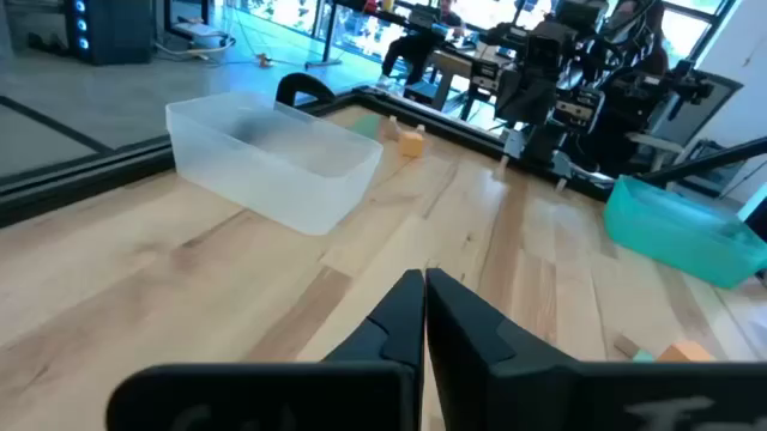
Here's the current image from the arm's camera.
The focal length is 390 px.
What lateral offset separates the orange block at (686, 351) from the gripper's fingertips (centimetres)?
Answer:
21.9 to the right
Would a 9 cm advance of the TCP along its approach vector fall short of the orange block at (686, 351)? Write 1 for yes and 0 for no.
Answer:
1
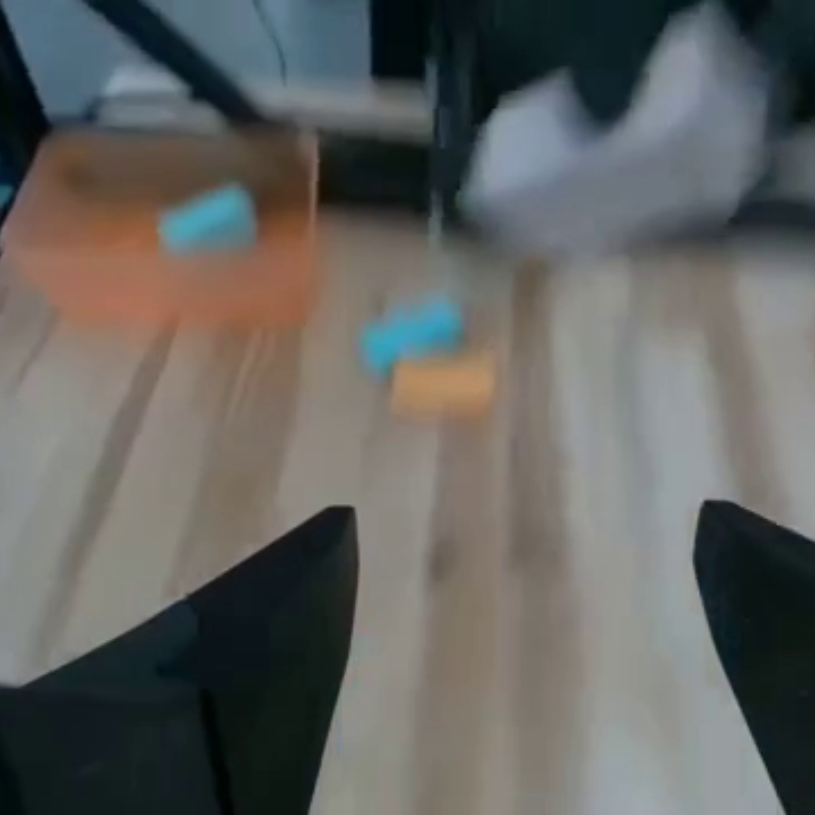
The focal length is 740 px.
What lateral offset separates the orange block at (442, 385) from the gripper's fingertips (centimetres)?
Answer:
2.0 to the left
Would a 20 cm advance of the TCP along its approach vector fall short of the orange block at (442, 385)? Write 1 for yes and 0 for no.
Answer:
1
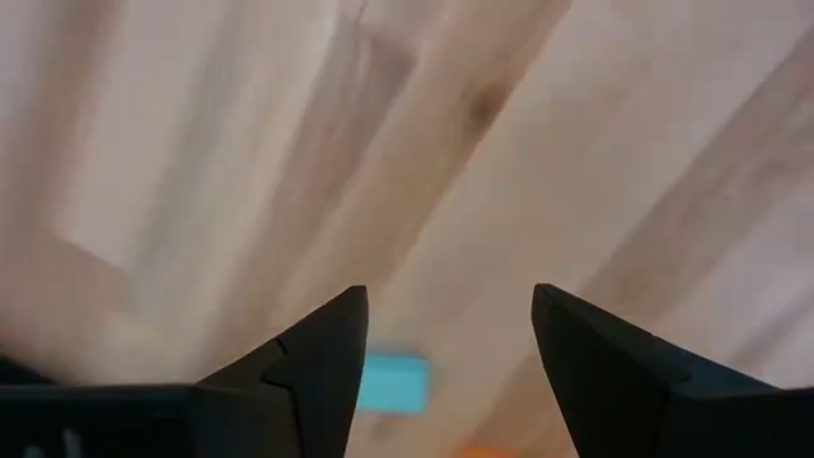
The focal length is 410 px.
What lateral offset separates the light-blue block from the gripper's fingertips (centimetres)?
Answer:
2.0 to the left
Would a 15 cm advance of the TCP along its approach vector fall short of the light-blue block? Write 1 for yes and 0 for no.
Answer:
0
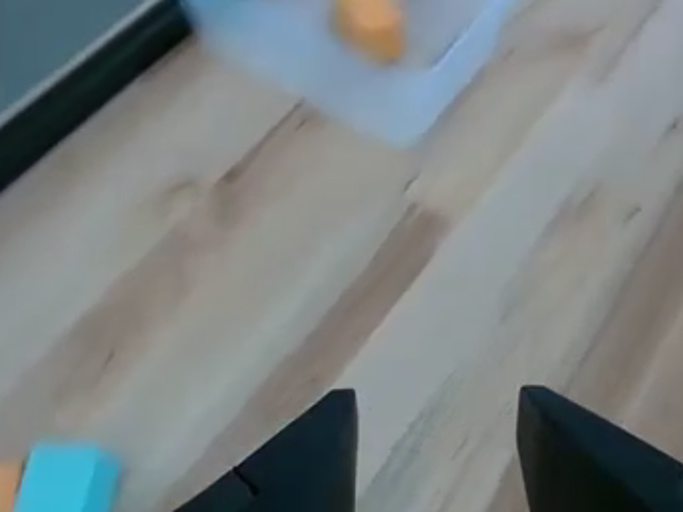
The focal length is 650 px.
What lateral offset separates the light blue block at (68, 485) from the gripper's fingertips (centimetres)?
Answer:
14.4 to the left
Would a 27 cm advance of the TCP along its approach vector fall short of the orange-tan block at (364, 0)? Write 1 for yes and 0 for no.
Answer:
1
